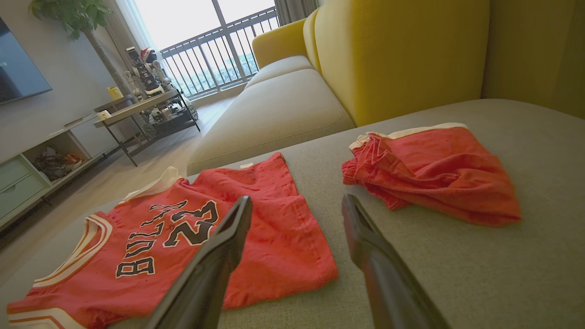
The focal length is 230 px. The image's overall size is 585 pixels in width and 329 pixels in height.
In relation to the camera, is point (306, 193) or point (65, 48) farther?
point (65, 48)

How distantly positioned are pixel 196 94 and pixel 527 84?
3780 mm

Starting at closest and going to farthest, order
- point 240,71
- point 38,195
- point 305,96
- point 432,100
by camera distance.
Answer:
point 432,100 < point 305,96 < point 38,195 < point 240,71

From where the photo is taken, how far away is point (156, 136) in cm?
240.0

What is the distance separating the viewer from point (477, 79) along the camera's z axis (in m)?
0.505

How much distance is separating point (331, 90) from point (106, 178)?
6.690ft

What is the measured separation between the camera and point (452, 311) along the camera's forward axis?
16.1 centimetres

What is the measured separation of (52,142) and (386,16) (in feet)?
9.034

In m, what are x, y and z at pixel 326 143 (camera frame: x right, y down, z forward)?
(0.064, -0.039, 0.433)

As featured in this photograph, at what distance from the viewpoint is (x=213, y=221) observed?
1.025 feet

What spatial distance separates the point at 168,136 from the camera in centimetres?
245.5

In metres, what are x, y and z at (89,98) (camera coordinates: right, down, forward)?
(-2.263, -0.736, 2.445)

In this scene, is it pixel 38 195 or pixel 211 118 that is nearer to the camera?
pixel 38 195

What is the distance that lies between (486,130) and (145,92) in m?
2.930

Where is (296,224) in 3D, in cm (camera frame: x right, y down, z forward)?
(0.4, 6.6, 25.1)

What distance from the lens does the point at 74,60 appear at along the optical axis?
7.700ft

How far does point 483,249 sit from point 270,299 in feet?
0.624

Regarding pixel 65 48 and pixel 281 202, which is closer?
pixel 281 202

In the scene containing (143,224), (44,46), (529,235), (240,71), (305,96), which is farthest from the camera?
(240,71)

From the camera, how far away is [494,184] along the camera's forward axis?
201 mm

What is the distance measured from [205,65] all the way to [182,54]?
0.352 m

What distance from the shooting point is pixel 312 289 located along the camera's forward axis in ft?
0.668

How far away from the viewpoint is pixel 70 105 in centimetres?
222.5
